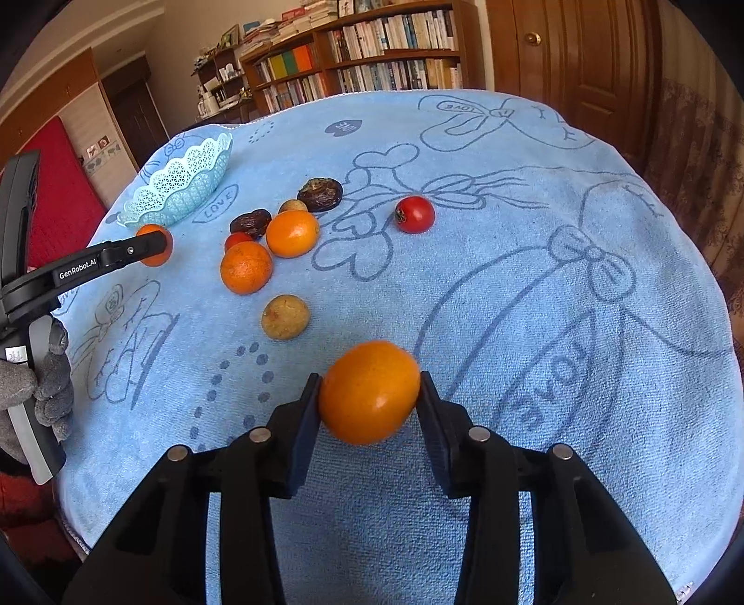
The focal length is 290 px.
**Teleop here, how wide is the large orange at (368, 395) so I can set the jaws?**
0.034 meters

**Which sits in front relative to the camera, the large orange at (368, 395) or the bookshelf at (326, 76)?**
The large orange

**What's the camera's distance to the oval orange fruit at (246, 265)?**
0.184 meters

